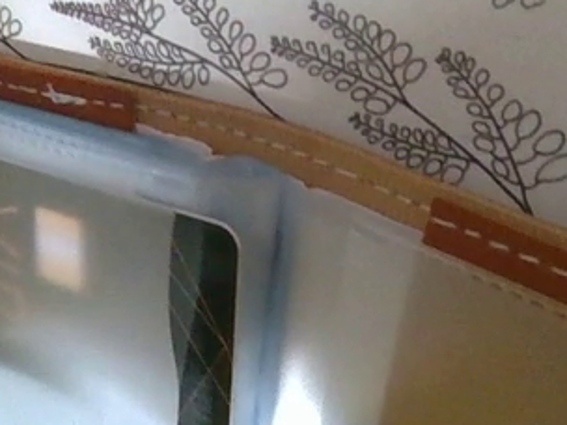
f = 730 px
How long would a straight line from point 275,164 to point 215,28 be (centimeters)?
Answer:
1.9
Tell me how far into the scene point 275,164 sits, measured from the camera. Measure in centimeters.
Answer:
8.9
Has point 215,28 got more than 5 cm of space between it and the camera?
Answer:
Yes
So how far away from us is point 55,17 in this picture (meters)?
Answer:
0.100
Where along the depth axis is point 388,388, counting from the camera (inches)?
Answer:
3.4
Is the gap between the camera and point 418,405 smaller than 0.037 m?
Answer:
No
